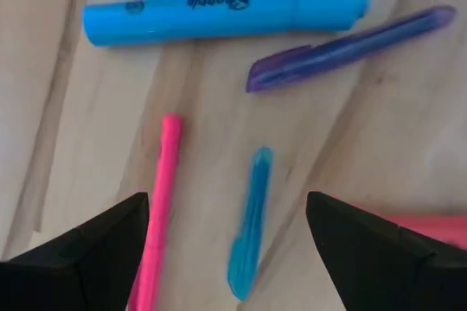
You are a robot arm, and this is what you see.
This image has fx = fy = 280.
Question: How far in front of the end effector tip, along its axis, is the purple marker at (349,47) in inches?
Answer: 1.5 in

Question: does the thin pink marker at (156,215) fall within 4.4 in of gripper tips
Answer: Yep

Question: How far must the fingertips go to be at the short blue marker at (248,225) in inches?
Answer: 2.0 in

Question: Along the gripper's pointing direction, would the thick blue marker at (220,20) lie beyond a 2 in advance?
Answer: Nope

Question: You're looking through the wrist camera. How would you move to aim straight at the purple marker at (349,47) in inches?
Answer: 2.1 in to the right / 2.3 in up

